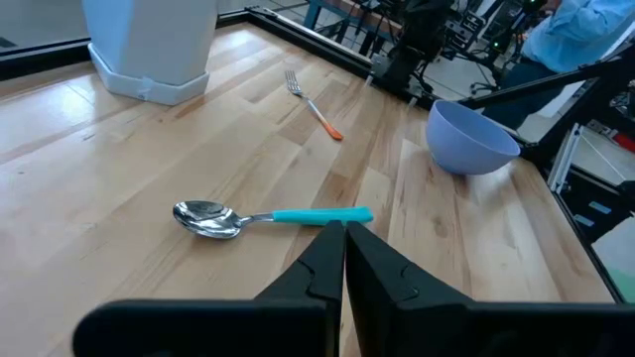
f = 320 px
Reading the photo left to right like a line of English text, do you come to the small lilac bowl at 472,147 after or before the photo's centre? -> After.
To set a cup down as far from the small lilac bowl at 472,147 as possible, which side of the image should it go on, right or left? -> Left.
